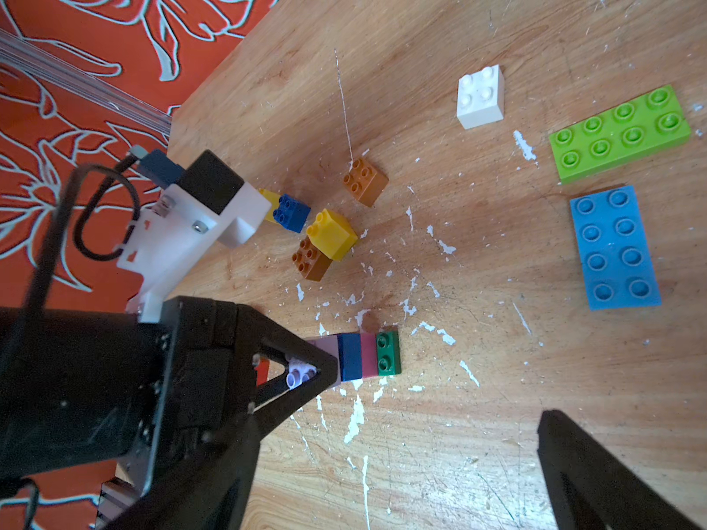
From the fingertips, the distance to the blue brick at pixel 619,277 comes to 14.8 centimeters.
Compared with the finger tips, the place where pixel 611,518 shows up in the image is lower.
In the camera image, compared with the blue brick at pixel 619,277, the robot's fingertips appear lower.
